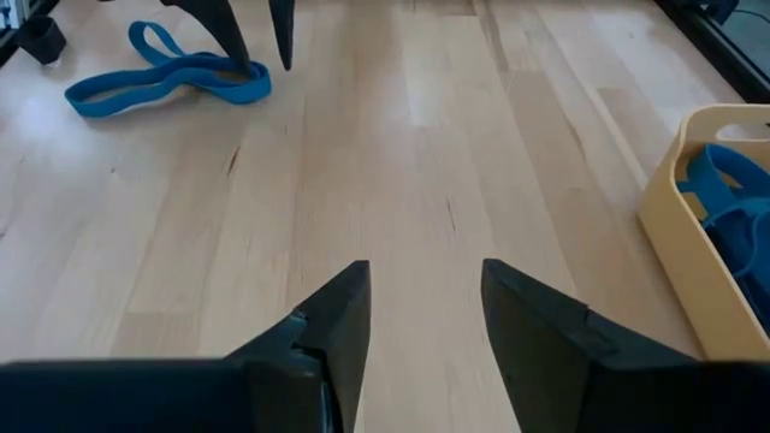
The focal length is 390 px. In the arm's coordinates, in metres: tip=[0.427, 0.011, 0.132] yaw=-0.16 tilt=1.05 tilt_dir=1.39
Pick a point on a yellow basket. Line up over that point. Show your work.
Yellow basket: pixel (734, 338)
Spot straight below the gripper: (392, 401)
Gap right in the picture: about 0.179 m
Gap up in the picture: about 0.026 m
Picture right, in the arm's axes = (cos(yaw), sin(yaw)) = (cos(-0.16), sin(-0.16)) = (0.987, -0.159)
Picture up, in the arm's axes = (-sin(yaw), cos(yaw)) = (0.159, 0.987)
Move = gap right * picture right + gap up * picture up = 0.179 * (0.987, -0.159) + 0.026 * (0.159, 0.987) = (0.181, -0.003) m
New position = tip + move = (0.427, 0.011) + (0.181, -0.003) = (0.608, 0.008) m
Distance to move = sqrt(0.181^2 + (-0.003)^2) = 0.181 m
Lined up already (within 0.02 m)? 0.181 >= 0.02, so no
